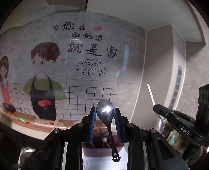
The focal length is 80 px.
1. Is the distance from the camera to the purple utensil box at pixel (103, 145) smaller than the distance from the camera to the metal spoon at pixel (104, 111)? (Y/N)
N
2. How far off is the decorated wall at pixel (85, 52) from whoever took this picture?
Its depth is about 32cm.
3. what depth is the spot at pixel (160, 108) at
The camera is 14cm from the spot at pixel (160, 108).
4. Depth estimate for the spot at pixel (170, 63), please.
Roughly 25cm.
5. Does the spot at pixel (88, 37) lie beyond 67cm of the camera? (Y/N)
N
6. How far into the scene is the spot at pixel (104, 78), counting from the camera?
Looks like 38cm.
